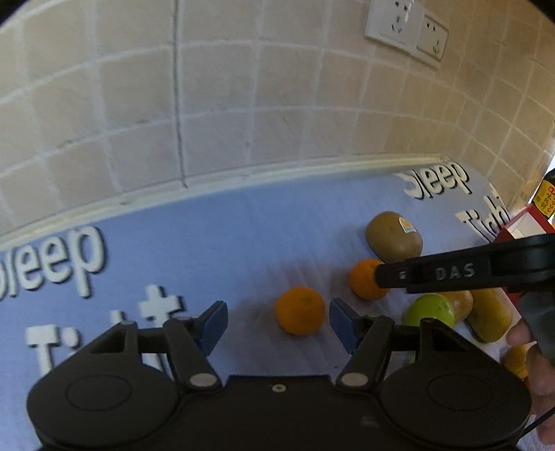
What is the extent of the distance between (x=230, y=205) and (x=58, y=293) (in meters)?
0.217

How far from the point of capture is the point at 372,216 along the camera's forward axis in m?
0.322

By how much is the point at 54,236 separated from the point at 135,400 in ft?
0.922

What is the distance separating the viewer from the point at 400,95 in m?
0.329

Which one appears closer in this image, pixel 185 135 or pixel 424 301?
pixel 424 301

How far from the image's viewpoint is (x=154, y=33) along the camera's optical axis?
0.585ft

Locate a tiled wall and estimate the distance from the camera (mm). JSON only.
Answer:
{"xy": [242, 103], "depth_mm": 269}

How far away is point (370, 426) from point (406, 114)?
0.450 meters

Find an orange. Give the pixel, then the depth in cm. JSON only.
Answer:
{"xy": [299, 309], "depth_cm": 19.4}

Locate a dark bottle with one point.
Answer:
[545, 197]

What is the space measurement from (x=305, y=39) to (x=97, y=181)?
0.959 feet

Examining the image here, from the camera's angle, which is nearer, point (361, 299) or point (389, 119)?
point (361, 299)

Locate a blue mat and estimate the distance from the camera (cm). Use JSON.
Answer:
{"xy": [215, 236], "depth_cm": 26.9}

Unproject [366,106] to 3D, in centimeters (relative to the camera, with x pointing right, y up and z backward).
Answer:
(13.8, 18.7, -32.5)

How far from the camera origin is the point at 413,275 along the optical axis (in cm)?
15.5

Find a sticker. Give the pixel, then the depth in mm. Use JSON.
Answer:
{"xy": [407, 225], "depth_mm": 262}

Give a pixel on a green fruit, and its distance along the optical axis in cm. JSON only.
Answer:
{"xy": [428, 310], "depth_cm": 18.8}

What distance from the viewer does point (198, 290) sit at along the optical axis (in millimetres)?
227

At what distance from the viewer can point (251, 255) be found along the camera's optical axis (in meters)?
0.260

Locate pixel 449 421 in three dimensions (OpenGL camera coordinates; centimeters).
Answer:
(3.9, -4.0, -3.6)

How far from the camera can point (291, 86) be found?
10.78 inches

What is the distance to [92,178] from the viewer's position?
252 millimetres
